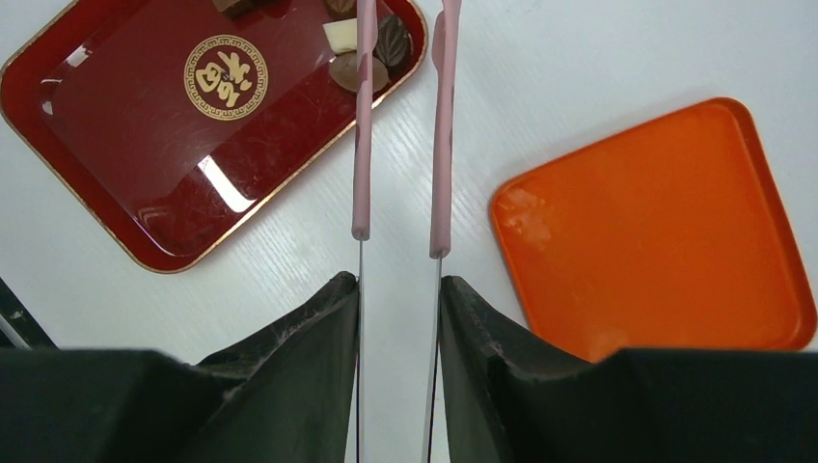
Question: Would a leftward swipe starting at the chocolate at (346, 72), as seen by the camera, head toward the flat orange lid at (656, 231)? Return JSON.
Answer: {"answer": "no"}

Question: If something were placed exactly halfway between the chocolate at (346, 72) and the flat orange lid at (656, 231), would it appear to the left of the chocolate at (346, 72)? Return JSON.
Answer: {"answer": "no"}

